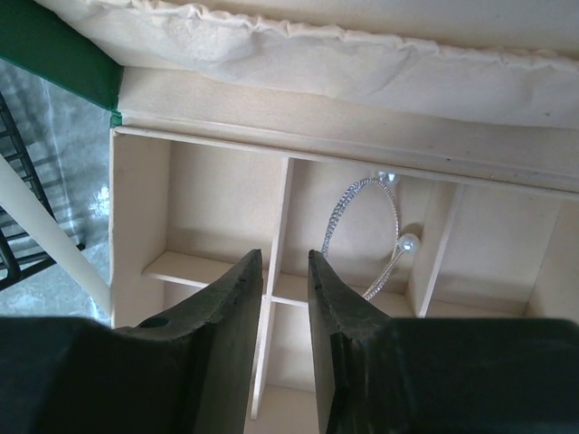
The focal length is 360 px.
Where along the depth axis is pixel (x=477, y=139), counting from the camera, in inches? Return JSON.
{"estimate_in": 5.3}
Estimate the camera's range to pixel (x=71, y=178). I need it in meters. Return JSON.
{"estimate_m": 0.217}
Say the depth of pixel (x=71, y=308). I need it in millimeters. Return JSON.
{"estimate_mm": 242}
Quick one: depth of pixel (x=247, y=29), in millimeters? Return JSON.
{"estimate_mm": 90}
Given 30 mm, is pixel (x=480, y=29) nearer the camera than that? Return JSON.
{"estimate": false}
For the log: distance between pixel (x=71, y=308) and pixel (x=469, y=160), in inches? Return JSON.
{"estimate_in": 10.2}
